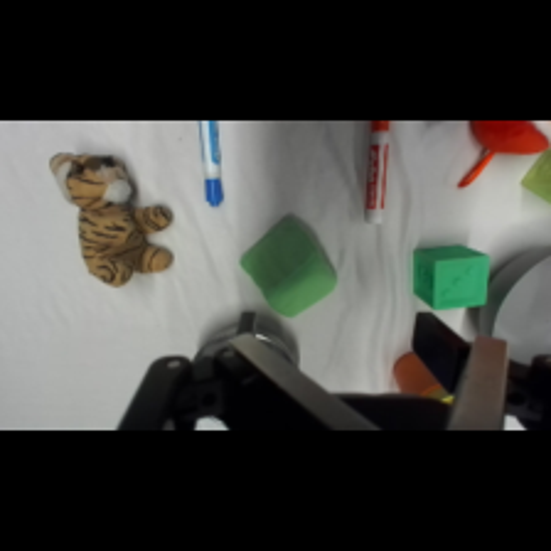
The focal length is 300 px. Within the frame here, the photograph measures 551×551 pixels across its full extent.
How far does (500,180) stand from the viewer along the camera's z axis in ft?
1.072

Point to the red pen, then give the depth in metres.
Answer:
(375, 170), 0.312 metres

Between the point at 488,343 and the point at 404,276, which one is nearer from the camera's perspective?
the point at 488,343

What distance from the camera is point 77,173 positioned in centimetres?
28.6

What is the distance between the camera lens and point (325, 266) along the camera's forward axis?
334 millimetres

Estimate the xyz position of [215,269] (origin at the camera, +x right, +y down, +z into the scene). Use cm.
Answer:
(-7.5, -1.2, 36.2)

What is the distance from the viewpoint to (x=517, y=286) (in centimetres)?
34.1

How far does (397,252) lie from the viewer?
35.2 cm

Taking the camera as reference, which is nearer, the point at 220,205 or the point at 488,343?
the point at 488,343

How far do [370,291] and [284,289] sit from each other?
117mm

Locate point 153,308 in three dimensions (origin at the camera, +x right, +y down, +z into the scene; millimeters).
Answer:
(-156, 38, 378)

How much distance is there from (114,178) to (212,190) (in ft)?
0.314

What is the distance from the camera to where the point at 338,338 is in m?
0.387

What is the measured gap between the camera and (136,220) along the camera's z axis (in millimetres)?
324

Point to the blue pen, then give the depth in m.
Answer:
[212, 163], 0.315 m

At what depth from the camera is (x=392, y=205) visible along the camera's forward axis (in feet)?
1.103

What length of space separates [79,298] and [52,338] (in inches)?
2.86

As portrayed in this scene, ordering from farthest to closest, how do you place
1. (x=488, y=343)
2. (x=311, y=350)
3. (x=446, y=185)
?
1. (x=311, y=350)
2. (x=446, y=185)
3. (x=488, y=343)

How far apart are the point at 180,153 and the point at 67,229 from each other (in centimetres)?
16.4

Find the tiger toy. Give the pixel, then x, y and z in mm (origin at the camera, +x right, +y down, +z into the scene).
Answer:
(111,217), at (-168, -63, 303)
